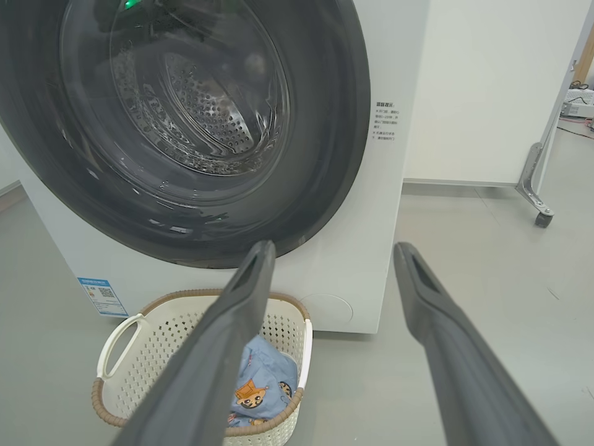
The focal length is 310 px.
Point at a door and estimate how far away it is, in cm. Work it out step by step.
Position in the image: (328, 154)
Opposite edges: (7, 134), (366, 134)
Size in pixels = 366 - 7 = 359 px
Physical size ~ 41.3 cm
Distance from the camera = focal length * physical size / size in pixels = 310 * 41.3 / 359 = 35.7 cm
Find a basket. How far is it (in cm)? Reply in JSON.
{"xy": [131, 372], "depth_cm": 44.8}
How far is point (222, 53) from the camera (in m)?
0.353
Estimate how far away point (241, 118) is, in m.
0.395
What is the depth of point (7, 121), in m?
0.328
